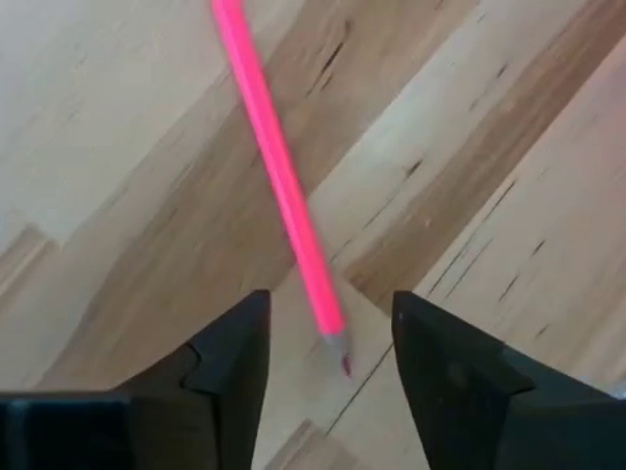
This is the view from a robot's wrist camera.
From where the picture was taken, the pink pencil near (270, 170) is about 12 cm away.
Point (417, 259) has a depth from the camera of 13 cm.
Relative to the camera, point (338, 37) sits at a depth of 13 cm.
Point (305, 394) sits 13 cm from the camera.
The distance of point (140, 252) from the pink pencil near (270, 170) is about 4 cm.
Seen from the camera, point (158, 419) lies at a depth of 4 cm.
The depth of point (140, 252) is 12 cm.
